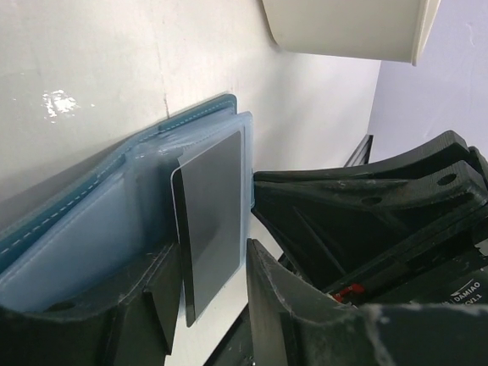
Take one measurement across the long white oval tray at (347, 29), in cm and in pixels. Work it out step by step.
Real span ≈ 8.7 cm
Edges: (270, 32), (429, 32)
Apparent span = 429 - 270 = 159 px
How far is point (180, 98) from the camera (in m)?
0.142
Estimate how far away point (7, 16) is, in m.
0.079
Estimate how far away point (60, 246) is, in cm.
9.6
